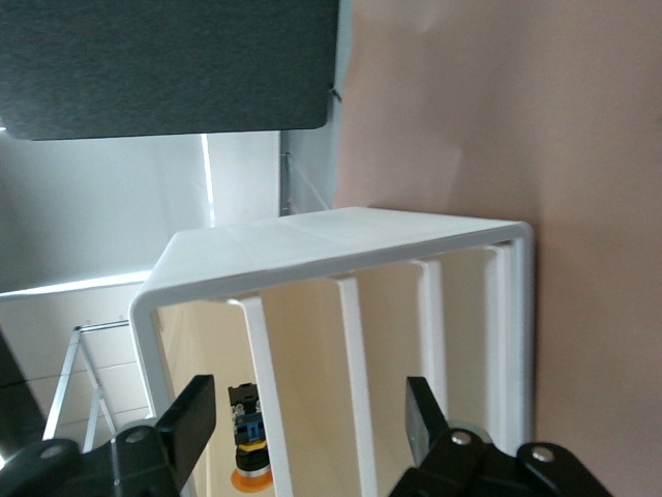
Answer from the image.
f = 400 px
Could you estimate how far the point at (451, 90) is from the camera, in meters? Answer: About 0.397 meters.
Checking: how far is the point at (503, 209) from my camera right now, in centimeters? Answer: About 35.0 centimeters.
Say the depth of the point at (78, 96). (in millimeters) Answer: About 2344 millimeters.
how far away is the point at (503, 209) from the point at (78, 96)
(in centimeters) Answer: About 274.0 centimeters.
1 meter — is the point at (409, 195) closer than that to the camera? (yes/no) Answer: Yes.
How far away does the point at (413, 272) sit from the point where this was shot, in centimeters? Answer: About 30.0 centimeters.
